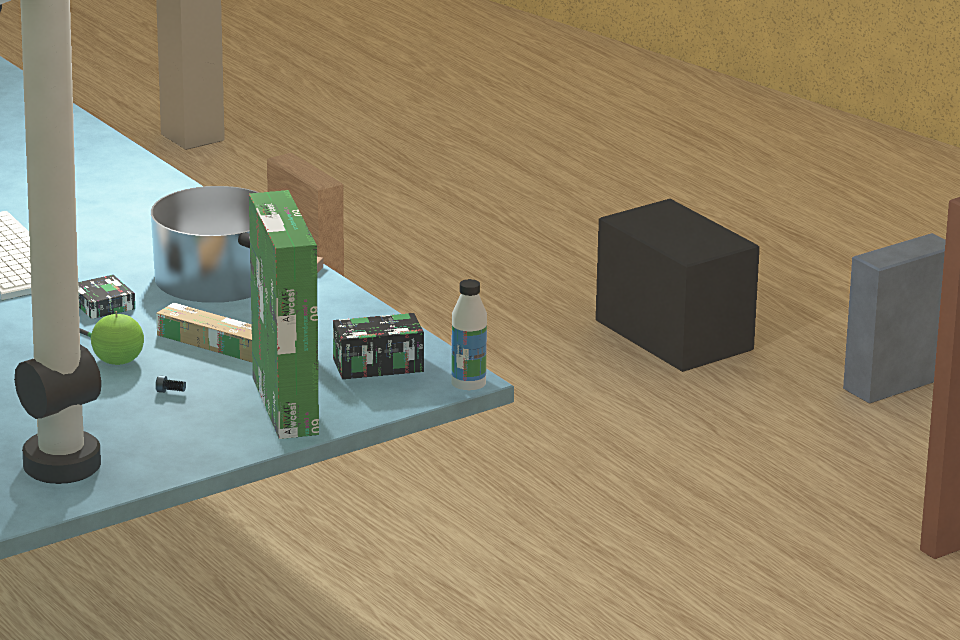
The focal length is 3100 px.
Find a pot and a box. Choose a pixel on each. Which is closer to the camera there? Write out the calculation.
Pot: at (203, 244), depth ≈ 480.1 cm
Box: at (284, 313), depth ≈ 435.0 cm
Comparison: 435.0 < 480.1
Answer: box
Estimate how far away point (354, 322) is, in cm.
463.3
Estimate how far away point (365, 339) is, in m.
4.588
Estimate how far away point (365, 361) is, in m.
4.603
